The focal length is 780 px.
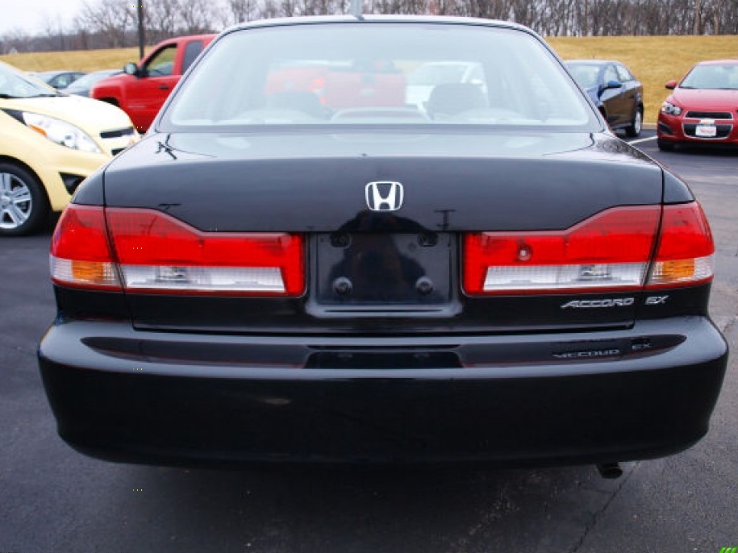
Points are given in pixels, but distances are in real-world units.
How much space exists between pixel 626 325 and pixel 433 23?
170 cm

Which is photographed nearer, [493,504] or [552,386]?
[552,386]

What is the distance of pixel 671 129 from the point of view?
1334 centimetres

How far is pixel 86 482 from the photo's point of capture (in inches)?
107

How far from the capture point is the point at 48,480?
2735mm

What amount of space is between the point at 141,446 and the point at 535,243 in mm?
1140

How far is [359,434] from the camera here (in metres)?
1.94

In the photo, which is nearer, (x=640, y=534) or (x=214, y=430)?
(x=214, y=430)

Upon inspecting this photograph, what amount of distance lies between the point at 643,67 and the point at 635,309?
36.1 metres

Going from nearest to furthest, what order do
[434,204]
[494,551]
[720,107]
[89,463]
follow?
1. [434,204]
2. [494,551]
3. [89,463]
4. [720,107]

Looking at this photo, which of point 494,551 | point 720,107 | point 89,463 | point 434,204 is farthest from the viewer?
point 720,107

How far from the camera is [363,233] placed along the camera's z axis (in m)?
1.93

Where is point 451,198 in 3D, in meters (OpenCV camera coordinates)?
(0.20, -0.19, 1.92)

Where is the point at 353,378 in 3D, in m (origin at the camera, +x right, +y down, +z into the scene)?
(-0.04, 0.25, 1.89)

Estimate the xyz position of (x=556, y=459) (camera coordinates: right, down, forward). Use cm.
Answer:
(49, 47, 201)

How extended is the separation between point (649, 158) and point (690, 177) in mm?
9014

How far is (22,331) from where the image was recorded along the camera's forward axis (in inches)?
171

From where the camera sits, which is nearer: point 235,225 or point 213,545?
point 235,225

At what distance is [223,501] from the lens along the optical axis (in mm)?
2574

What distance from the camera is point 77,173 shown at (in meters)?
6.72

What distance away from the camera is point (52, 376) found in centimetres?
205

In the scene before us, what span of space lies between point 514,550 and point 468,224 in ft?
3.33

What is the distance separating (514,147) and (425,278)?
0.51 m
